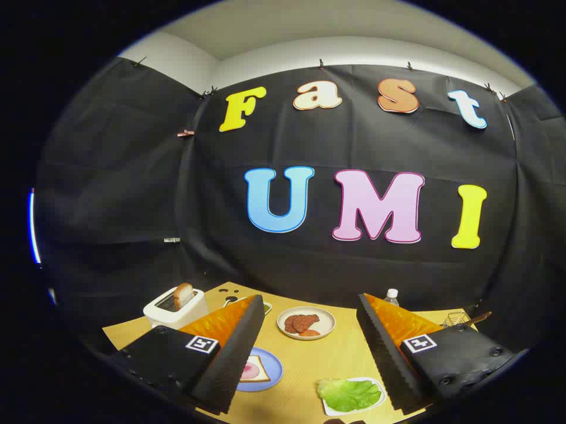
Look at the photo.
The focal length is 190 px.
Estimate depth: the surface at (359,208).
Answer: 67.7 centimetres, roughly.
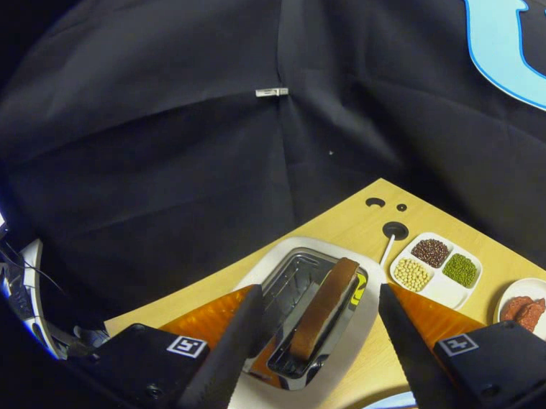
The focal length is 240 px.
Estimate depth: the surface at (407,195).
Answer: 50.1 centimetres, roughly.
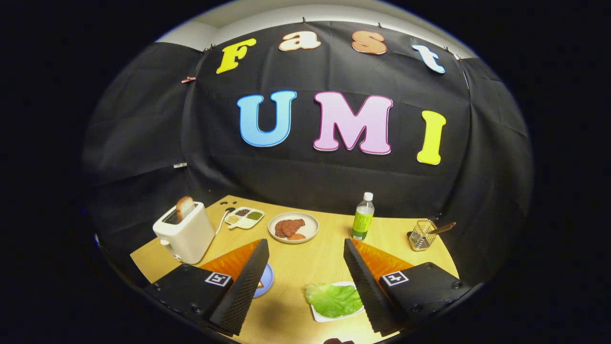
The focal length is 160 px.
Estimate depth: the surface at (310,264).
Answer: 41.4 centimetres, roughly.
